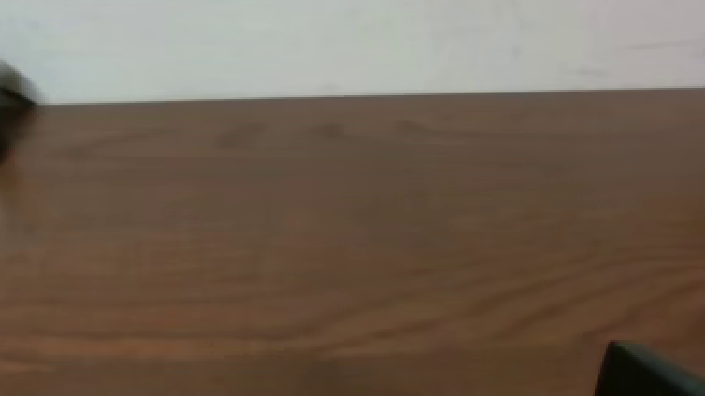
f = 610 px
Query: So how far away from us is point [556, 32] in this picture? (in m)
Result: 0.613 m
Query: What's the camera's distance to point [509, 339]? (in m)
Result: 0.341 m
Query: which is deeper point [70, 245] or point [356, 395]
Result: point [70, 245]
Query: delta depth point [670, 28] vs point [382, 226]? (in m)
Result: 0.214 m
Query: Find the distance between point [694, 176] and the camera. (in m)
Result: 0.511 m
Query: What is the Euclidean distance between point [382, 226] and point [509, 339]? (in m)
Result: 0.118 m
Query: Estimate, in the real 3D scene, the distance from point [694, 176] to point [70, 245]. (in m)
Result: 0.474 m
